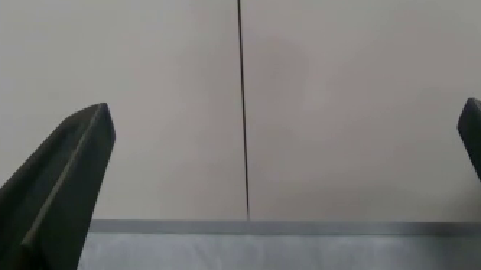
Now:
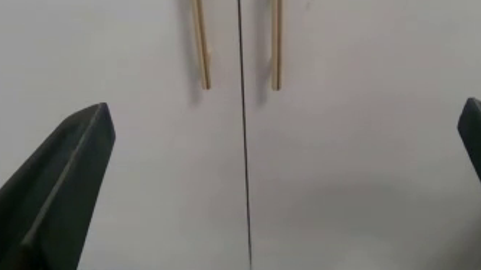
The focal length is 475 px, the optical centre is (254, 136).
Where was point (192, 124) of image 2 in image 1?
[177, 14]
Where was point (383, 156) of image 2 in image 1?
[405, 60]
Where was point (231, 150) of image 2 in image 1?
[224, 51]
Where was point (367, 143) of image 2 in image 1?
[387, 41]
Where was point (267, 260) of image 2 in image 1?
[267, 204]
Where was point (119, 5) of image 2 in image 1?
out of view
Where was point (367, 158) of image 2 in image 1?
[386, 61]
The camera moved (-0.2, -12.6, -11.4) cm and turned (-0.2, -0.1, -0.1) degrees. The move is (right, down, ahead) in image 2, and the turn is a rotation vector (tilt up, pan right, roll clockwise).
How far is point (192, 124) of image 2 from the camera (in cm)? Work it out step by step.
In image 1: (177, 14)
Lens distortion: small
Corrected for the turn = (177, 14) rotated by (0.2, 0.1, 0.1) degrees = (178, 12)
Parallax in y = 12 - 124 = -112 px
Pixels from centre = 12 - 136 = -124 px
Depth = (focal length * move down - pixels from centre * move ahead) / parallax = (475 * (-12.6) - (-124) * (-11.4)) / (-112) = (-5985 - 1413.6) / (-112) = -7398.6 / (-112) = 66.1 cm
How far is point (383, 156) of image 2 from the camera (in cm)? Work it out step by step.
In image 1: (405, 60)
Lens distortion: small
Corrected for the turn = (405, 60) rotated by (0.2, 0.1, 0.1) degrees = (406, 59)
Parallax in y = 59 - 156 = -97 px
Pixels from centre = 59 - 136 = -77 px
Depth = (focal length * move down - pixels from centre * move ahead) / parallax = (475 * (-12.6) - (-77) * (-11.4)) / (-97) = (-5985 - 877.8) / (-97) = -6862.8 / (-97) = 70.8 cm
